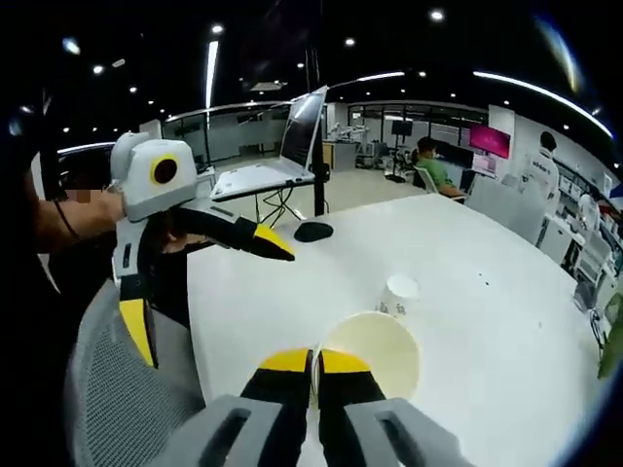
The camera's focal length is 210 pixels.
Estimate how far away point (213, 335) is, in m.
0.288
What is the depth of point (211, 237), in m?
0.199
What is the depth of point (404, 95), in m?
3.729
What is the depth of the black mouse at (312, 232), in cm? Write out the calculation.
True size ≈ 10.0 cm
Edges: (295, 232), (332, 232)
Apparent size = 332 − 295 = 37 px
Distance = focal length × true size / apparent size = 210 × 10.0 / 37 = 56.8 cm
